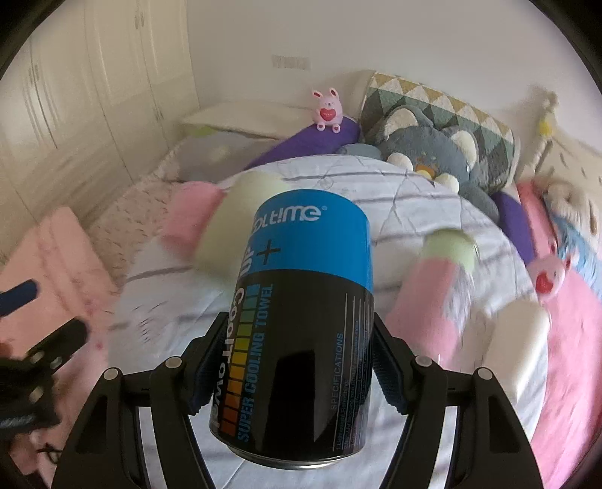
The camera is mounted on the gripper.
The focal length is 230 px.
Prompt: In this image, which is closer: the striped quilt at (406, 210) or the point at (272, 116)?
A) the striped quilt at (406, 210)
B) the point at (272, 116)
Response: A) the striped quilt at (406, 210)

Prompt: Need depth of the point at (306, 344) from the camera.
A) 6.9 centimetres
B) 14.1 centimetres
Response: A) 6.9 centimetres

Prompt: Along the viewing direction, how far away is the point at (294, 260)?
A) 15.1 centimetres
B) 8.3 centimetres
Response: B) 8.3 centimetres

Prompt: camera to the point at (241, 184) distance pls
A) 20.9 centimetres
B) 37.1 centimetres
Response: A) 20.9 centimetres

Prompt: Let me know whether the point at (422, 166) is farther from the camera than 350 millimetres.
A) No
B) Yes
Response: B) Yes

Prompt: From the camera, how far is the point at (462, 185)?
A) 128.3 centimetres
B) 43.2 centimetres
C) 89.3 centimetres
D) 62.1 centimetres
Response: D) 62.1 centimetres

